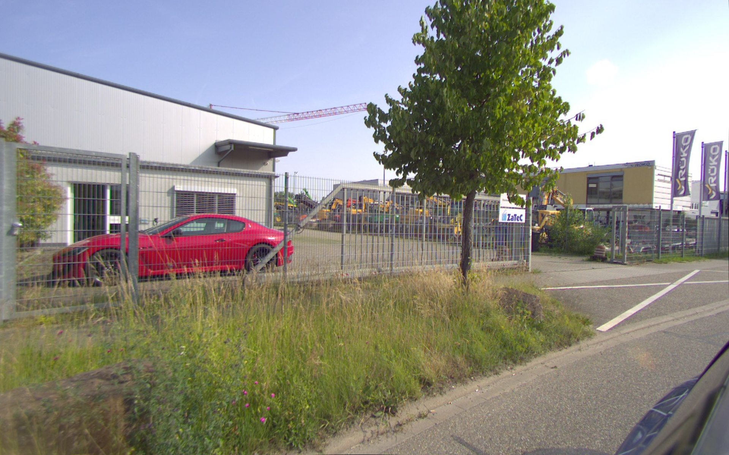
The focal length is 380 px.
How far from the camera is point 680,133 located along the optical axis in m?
18.3

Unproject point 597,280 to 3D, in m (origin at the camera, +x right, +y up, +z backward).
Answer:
(6.22, -1.43, -9.84)

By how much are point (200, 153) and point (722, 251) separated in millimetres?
31020

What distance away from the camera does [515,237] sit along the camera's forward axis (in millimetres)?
10844

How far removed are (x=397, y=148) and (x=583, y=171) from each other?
46.3 metres

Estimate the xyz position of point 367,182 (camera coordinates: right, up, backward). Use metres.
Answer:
(0.17, 0.80, -7.63)

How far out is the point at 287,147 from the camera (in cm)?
2454

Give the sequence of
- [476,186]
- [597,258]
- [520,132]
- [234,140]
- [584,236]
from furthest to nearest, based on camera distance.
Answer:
[234,140], [584,236], [597,258], [476,186], [520,132]

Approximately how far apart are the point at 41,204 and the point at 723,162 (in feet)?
93.7

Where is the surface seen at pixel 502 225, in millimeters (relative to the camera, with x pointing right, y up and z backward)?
(3835, -50, -10107)

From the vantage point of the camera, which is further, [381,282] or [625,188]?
[625,188]

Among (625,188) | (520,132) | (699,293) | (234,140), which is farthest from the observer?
(625,188)

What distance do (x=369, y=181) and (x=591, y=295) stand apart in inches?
201

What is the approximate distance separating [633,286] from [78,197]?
20987 mm

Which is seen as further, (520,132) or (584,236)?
(584,236)

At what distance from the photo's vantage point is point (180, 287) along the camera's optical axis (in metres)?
6.41

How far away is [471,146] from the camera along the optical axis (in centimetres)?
504

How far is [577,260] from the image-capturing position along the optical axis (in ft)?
49.2

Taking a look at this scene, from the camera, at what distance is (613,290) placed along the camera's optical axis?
27.5ft

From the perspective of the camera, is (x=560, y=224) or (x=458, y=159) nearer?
(x=458, y=159)

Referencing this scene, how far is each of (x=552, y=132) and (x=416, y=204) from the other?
4141mm

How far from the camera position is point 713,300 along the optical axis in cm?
789

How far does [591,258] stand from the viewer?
15.2 meters
